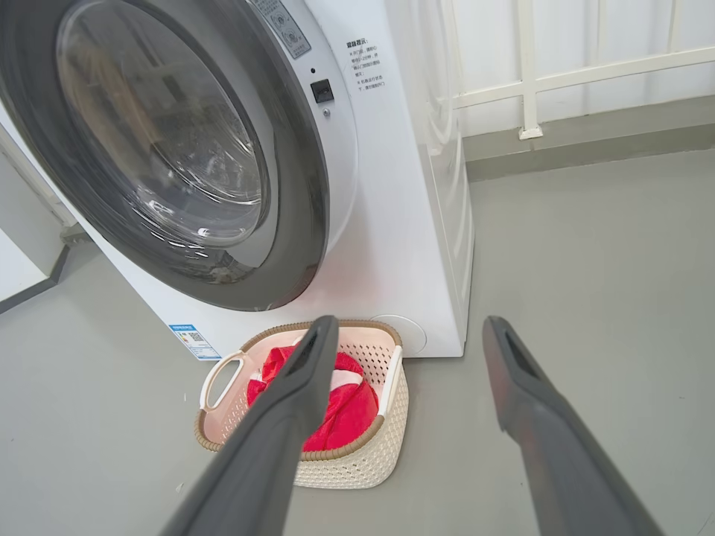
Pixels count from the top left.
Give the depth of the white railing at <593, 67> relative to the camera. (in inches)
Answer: 41 inches
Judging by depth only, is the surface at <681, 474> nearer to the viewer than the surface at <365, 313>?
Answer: Yes
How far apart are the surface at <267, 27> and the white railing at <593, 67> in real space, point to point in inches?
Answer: 44 inches
